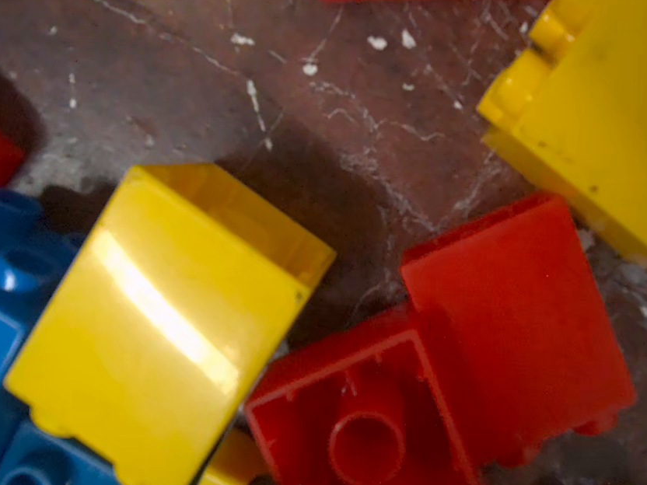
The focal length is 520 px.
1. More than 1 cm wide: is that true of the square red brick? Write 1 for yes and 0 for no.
1
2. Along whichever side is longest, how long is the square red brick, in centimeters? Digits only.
3.9
